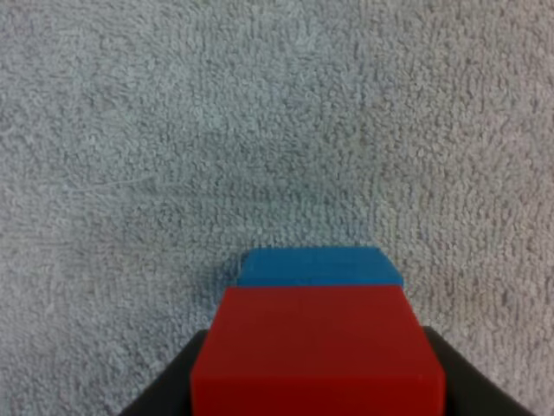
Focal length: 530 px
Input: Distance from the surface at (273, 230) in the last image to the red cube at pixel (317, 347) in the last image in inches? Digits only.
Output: 2.9
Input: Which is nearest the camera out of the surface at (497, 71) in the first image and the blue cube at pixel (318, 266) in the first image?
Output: blue cube at pixel (318, 266) in the first image
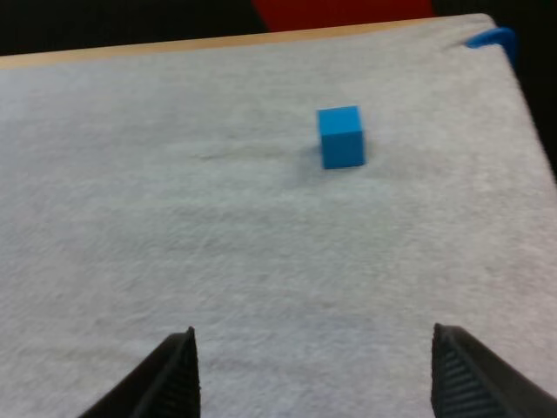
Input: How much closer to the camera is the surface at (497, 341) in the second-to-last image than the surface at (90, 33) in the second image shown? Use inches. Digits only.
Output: 35.1
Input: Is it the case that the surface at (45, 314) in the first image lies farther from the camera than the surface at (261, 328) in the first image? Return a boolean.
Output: true
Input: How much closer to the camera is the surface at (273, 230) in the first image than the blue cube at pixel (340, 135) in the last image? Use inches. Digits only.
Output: 12.2
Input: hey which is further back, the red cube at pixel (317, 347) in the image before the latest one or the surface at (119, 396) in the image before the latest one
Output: surface at (119, 396) in the image before the latest one
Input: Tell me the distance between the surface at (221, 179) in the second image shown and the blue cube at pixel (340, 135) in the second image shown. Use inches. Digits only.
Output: 4.8
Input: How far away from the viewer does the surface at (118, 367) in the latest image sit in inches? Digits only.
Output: 15.0
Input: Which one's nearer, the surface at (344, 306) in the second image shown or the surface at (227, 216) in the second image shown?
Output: surface at (344, 306) in the second image shown
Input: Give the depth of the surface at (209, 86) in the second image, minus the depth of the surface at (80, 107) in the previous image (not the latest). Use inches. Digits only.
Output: 18.8
